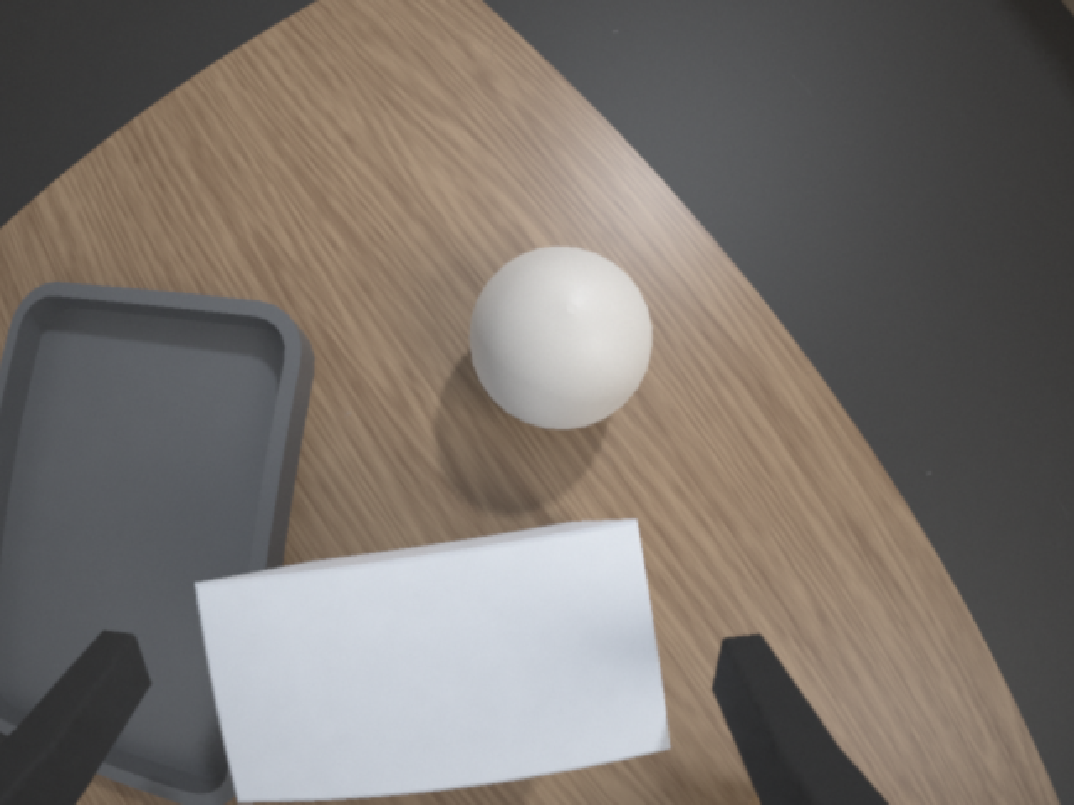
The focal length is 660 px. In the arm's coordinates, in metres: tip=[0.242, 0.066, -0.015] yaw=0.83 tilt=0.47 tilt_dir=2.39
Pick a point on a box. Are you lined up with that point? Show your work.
Box: at (437, 664)
Spot straight below the gripper: (422, 669)
Error right in the image ≈ 0.003 m
Error up in the image ≈ 0.001 m
Image right, in the arm's axes = (cos(yaw), sin(yaw)) = (cos(0.83), sin(0.83)) = (0.675, 0.738)
Image up, in the arm's axes = (-sin(yaw), cos(yaw)) = (-0.738, 0.675)
Move = error right × image right + error up × image up = 0.003 × (0.675, 0.738) + 0.001 × (-0.738, 0.675) = (0.001, 0.003) m
Target = tip + move = (0.242, 0.066) + (0.001, 0.003) = (0.243, 0.069) m
Distance to move = √(0.001² + 0.003²) = 0.003 m
Lined up (within 0.02 m)? 0.003 < 0.02, so yes
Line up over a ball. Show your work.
Ball: at (561, 337)
Spot straight below the gripper: (422, 669)
Error right in the image ≈ 0.032 m
Error up in the image ≈ 0.074 m
Image right, in the arm's axes = (cos(yaw), sin(yaw)) = (cos(0.83), sin(0.83)) = (0.675, 0.738)
Image up, in the arm's axes = (-sin(yaw), cos(yaw)) = (-0.738, 0.675)
Move = error right × image right + error up × image up = 0.032 × (0.675, 0.738) + 0.074 × (-0.738, 0.675) = (-0.033, 0.074) m
Target = tip + move = (0.242, 0.066) + (-0.033, 0.074) = (0.209, 0.140) m
Distance to move = √((-0.033)² + 0.074²) = 0.081 m
Lined up to begin with (within 0.02 m)? 0.081 ≥ 0.02, so no
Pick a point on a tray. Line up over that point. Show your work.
Tray: at (130, 505)
Spot straight below the gripper: (422, 669)
Error right in the image ≈ -0.114 m
Error up in the image ≈ 0.033 m
Image right, in the arm's axes = (cos(yaw), sin(yaw)) = (cos(0.83), sin(0.83)) = (0.675, 0.738)
Image up, in the arm's axes = (-sin(yaw), cos(yaw)) = (-0.738, 0.675)
Move = error right × image right + error up × image up = -0.114 × (0.675, 0.738) + 0.033 × (-0.738, 0.675) = (-0.101, -0.062) m
Target = tip + move = (0.242, 0.066) + (-0.101, -0.062) = (0.141, 0.004) m
Distance to move = √((-0.101)² + (-0.062)²) = 0.119 m
Lined up to begin with (within 0.02 m)? 0.119 ≥ 0.02, so no
